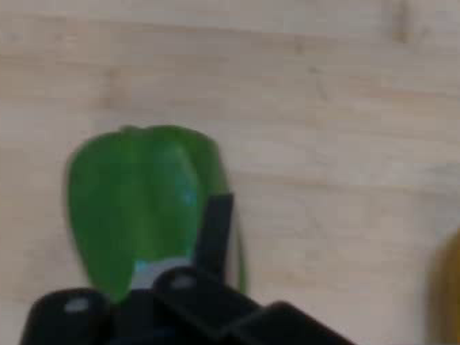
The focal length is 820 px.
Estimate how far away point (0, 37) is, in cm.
42.5
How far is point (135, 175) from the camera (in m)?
0.32
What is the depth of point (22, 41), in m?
0.42
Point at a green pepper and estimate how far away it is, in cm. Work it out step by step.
Pixel: (143, 184)
Edges: (72, 229), (225, 181)
Apparent size = √((225 - 72)² + (229 - 181)²) = 160 px
True size ≈ 6.3 cm
Distance from the camera = focal length × true size / apparent size = 820 × 6.3 / 160 = 32.3 cm
